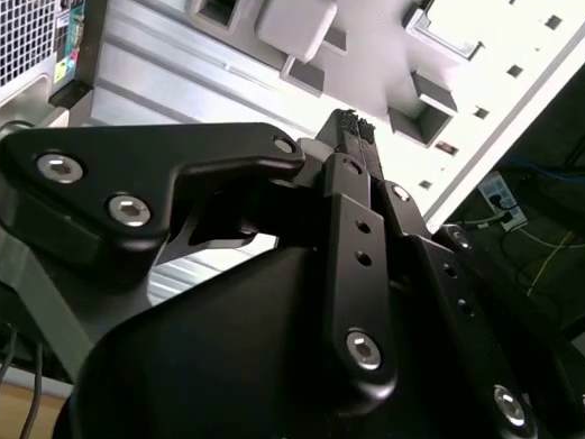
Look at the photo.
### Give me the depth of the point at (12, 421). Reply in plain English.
Somewhere near 1.058 m.

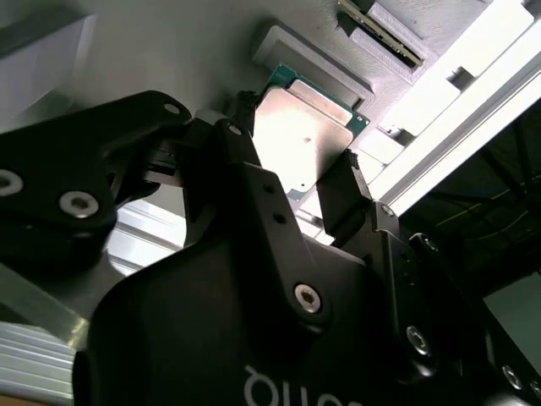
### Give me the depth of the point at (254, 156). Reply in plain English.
Somewhere near 0.106 m.

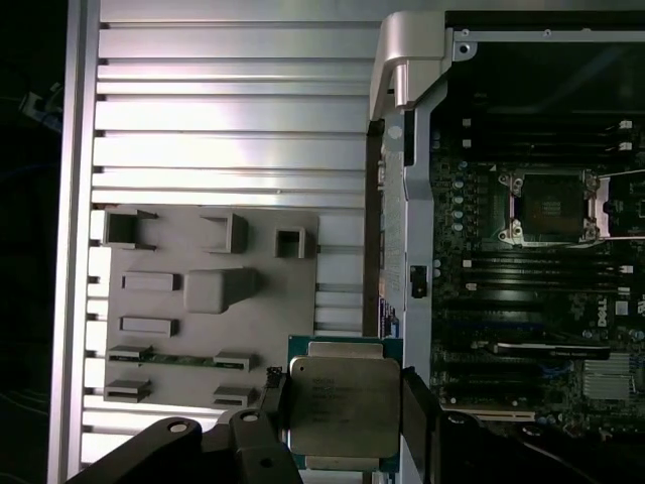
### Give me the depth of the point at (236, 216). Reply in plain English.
Somewhere near 0.389 m.

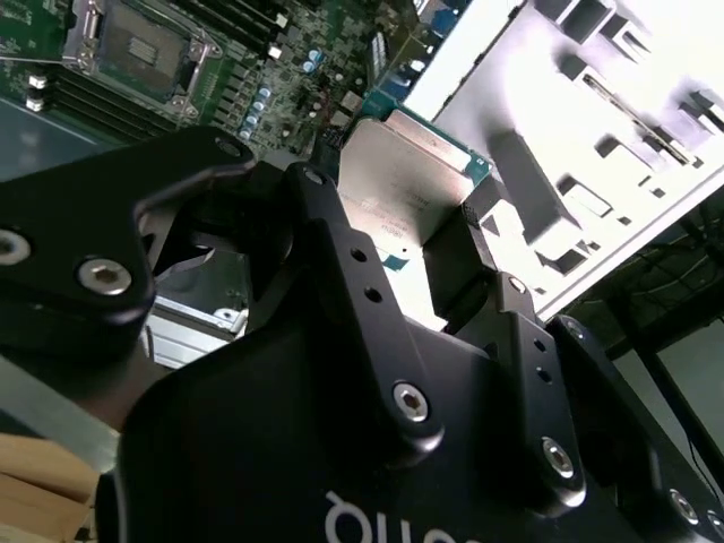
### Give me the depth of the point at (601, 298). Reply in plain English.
Somewhere near 1.644 m.

